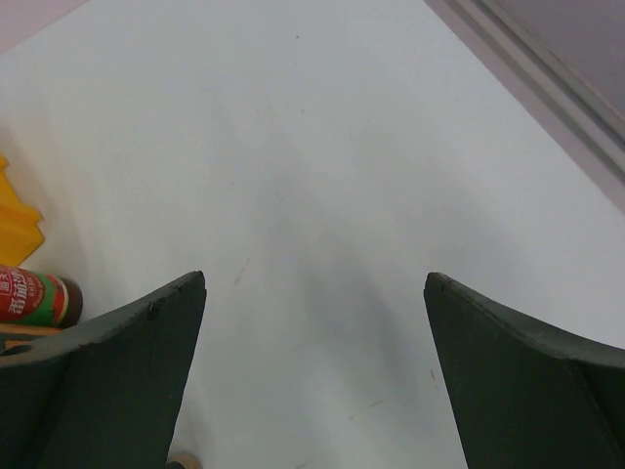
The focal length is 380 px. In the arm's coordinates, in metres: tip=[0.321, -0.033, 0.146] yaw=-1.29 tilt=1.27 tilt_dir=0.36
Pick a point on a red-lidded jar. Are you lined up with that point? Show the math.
Red-lidded jar: at (35, 298)
Going straight down, the gripper lands at: (360, 325)
Error right in the image ≈ -0.229 m
Error up in the image ≈ 0.019 m
Image right, in the arm's axes = (cos(yaw), sin(yaw)) = (cos(-1.29), sin(-1.29)) = (0.277, -0.961)
Image up, in the arm's axes = (-sin(yaw), cos(yaw)) = (0.961, 0.277)
Move = error right · image right + error up · image up = -0.229 · (0.277, -0.961) + 0.019 · (0.961, 0.277) = (-0.045, 0.225) m
New position = tip + move = (0.321, -0.033) + (-0.045, 0.225) = (0.276, 0.192) m
Distance to move = √((-0.045)² + 0.225²) = 0.229 m
Lined up (within 0.02 m)? 0.229 ≥ 0.02, so no
